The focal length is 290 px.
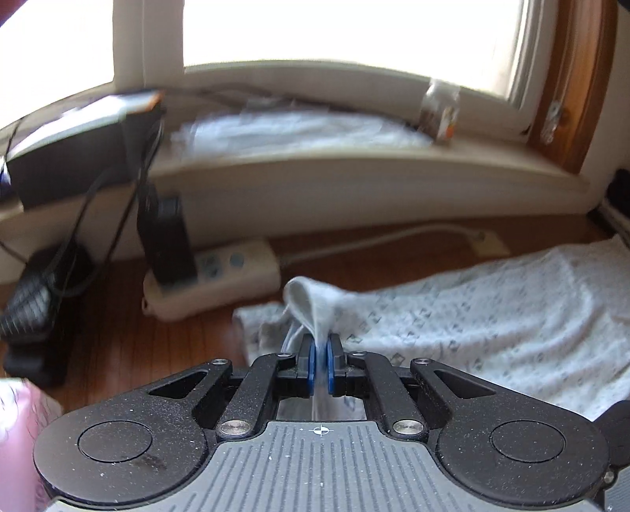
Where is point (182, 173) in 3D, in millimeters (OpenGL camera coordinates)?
(-114, 79, -219)

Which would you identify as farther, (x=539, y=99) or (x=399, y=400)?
(x=539, y=99)

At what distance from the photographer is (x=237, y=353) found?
0.23 metres

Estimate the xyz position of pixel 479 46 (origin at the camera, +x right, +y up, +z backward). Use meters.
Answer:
(0.269, 0.378, -0.348)

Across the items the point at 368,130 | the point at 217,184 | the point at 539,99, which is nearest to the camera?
the point at 217,184

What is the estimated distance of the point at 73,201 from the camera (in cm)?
18.4

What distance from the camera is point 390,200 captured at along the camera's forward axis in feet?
1.18

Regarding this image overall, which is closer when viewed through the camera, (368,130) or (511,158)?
(368,130)

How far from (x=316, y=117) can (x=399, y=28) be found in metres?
0.22

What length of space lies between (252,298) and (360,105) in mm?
284

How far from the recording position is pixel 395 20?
0.30 meters

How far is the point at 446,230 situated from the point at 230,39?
0.38 meters

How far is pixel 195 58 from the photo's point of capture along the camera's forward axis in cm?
27.5

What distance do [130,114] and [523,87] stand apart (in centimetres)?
62.1

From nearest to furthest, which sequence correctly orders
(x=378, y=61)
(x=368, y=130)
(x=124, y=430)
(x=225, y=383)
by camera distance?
(x=124, y=430), (x=225, y=383), (x=368, y=130), (x=378, y=61)

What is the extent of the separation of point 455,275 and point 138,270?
344mm

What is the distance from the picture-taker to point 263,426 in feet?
0.21

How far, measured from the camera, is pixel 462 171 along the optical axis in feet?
1.02

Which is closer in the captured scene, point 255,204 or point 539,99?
point 255,204

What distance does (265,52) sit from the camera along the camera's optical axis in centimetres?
30.1

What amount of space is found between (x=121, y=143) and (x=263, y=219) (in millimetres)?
178

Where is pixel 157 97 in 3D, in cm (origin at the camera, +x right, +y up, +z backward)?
(-13.7, 14.4, -19.3)

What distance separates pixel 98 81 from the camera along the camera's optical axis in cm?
25.2
